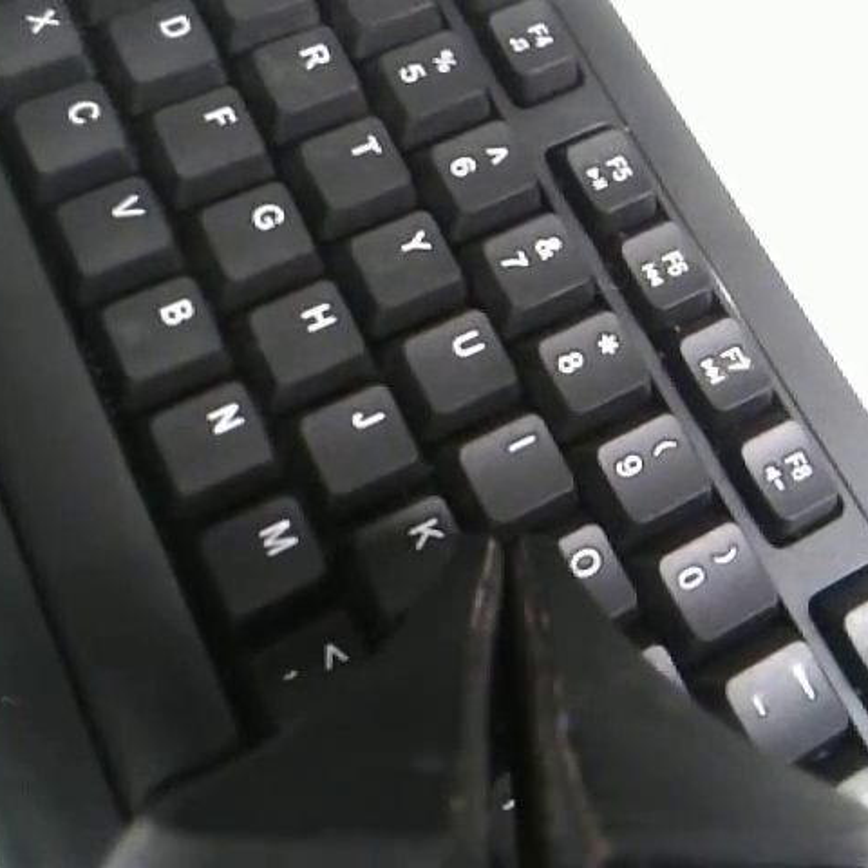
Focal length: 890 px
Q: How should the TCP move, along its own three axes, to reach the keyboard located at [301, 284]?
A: 3.2 centimetres to the left; 4.1 centimetres up; 3.8 centimetres forward.
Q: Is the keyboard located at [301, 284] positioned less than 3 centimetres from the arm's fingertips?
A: No.
